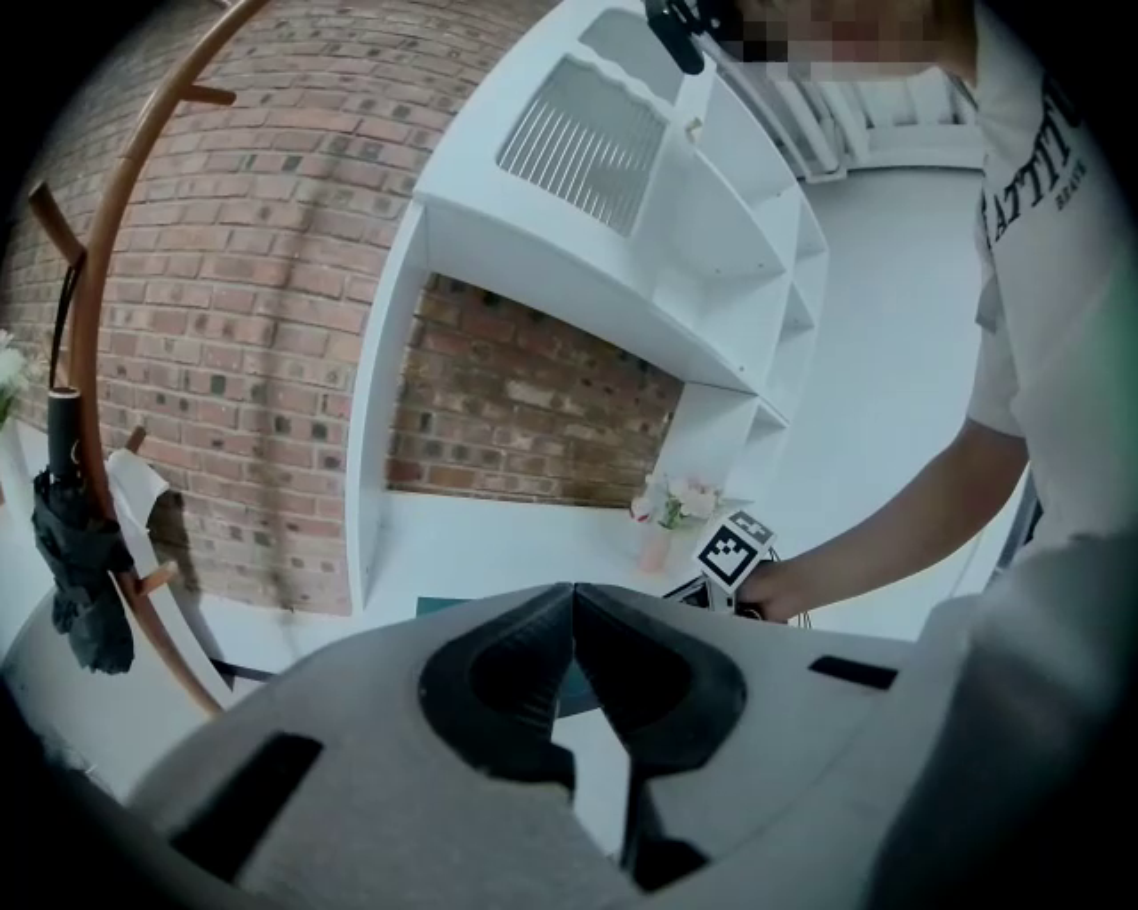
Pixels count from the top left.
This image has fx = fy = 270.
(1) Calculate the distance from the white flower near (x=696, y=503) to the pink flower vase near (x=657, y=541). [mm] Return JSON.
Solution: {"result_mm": 163}
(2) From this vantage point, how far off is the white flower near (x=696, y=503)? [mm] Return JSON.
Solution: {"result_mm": 525}
